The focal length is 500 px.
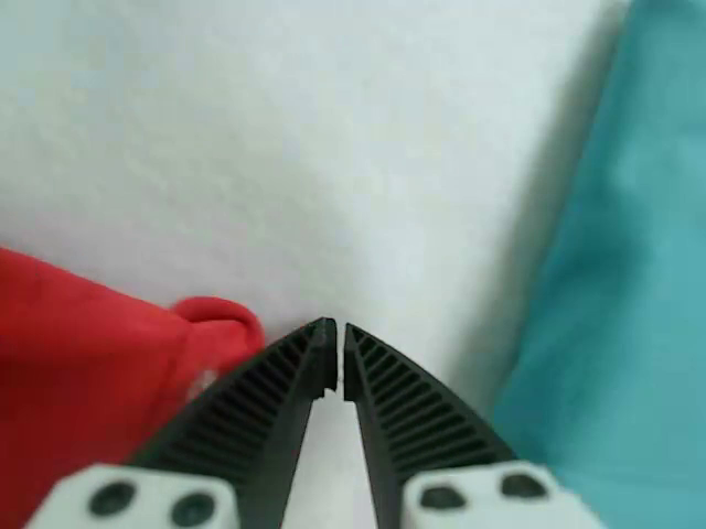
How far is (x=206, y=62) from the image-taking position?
116 mm

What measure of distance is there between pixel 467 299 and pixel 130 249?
0.278 feet

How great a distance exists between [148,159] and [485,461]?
9.9 centimetres

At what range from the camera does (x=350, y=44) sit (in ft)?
0.383

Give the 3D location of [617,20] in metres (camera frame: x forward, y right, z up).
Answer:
(0.117, 0.060, 0.058)

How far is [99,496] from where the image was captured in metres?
0.072

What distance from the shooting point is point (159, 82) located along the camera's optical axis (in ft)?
0.383

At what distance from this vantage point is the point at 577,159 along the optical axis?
0.122 meters

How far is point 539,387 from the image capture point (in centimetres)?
10.6

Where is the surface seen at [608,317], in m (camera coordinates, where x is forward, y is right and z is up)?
(0.103, 0.050, -0.011)

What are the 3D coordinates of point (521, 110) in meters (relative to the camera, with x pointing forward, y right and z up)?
(0.120, 0.038, 0.037)

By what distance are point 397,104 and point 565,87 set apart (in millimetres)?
40

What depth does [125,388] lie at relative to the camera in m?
0.124

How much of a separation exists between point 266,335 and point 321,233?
3.0 centimetres

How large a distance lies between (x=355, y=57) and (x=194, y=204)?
52 mm

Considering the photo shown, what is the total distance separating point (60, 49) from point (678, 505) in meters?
0.174

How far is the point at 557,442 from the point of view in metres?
0.102

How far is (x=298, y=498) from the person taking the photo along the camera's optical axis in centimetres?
13.5
